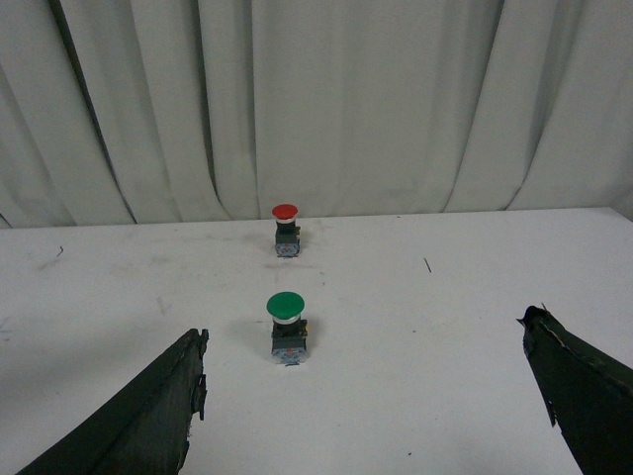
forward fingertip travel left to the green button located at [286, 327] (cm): 23.2
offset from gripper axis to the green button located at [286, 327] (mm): 40 to the left; 209 down
